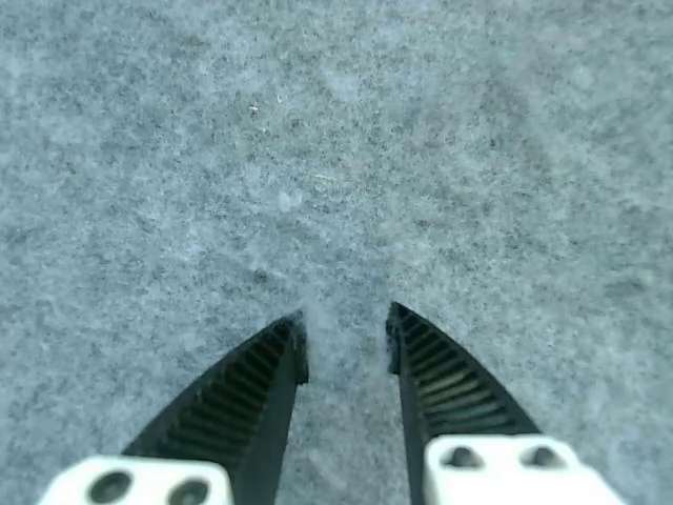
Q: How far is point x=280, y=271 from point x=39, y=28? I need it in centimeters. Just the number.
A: 10.1
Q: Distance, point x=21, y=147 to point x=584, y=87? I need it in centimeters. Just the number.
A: 15.9
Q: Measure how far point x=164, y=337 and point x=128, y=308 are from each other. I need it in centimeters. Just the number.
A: 1.3
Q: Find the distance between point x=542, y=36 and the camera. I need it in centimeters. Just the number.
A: 13.2
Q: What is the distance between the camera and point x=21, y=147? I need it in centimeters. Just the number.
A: 13.7
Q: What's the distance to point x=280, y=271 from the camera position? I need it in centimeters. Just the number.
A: 13.2
